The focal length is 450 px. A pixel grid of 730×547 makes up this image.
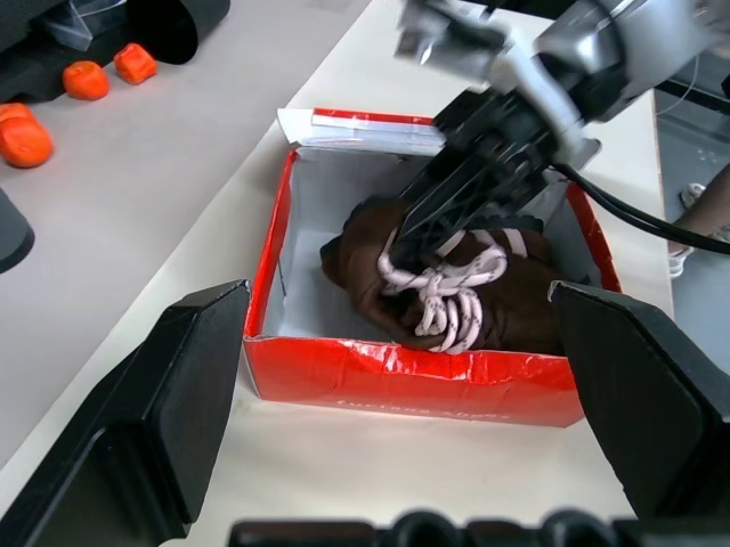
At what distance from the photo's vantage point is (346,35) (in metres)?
0.536

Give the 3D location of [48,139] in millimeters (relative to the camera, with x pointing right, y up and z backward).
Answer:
(-264, 112, -371)

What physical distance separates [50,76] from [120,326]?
0.274m

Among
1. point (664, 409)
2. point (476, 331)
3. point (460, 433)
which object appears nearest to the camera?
point (664, 409)

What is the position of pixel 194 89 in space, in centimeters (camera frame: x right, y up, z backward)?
(-17.1, 18.6, -45.0)

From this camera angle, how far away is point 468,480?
0.246 metres

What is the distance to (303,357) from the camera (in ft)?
0.704

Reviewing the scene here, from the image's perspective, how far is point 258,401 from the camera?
26.9 centimetres

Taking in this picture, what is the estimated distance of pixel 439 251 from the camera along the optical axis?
9.01 inches

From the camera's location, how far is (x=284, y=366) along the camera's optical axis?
22.2cm

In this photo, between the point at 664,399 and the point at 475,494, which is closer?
the point at 664,399

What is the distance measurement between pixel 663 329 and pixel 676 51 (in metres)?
0.196

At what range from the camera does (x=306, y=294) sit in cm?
30.5

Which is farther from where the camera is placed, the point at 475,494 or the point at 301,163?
the point at 301,163

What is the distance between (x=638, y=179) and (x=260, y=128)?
35.0 cm

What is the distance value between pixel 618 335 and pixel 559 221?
243mm

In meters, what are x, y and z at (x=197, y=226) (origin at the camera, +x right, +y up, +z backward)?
(-0.127, 0.036, -0.341)

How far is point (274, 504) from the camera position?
238 mm

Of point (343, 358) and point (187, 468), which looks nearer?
point (187, 468)

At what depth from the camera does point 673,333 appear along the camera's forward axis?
70 millimetres

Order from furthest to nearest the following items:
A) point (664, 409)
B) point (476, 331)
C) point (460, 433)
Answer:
point (460, 433) > point (476, 331) > point (664, 409)

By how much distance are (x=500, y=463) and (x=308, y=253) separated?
18.5cm

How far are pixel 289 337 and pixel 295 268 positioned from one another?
0.403 feet
